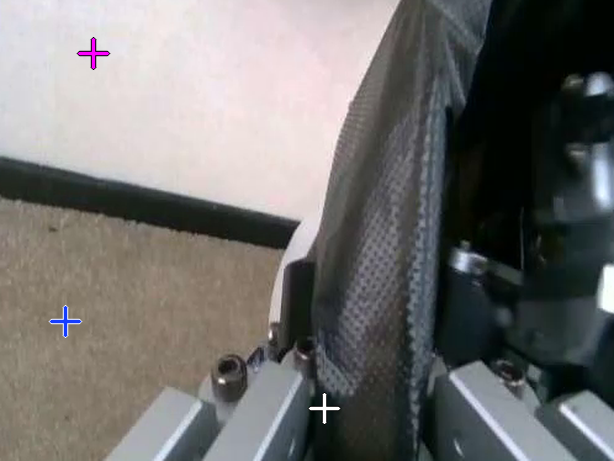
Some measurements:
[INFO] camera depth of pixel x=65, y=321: 47 cm
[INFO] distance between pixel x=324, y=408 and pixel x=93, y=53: 45 cm
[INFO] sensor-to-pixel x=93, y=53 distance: 43 cm
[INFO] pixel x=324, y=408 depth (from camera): 9 cm
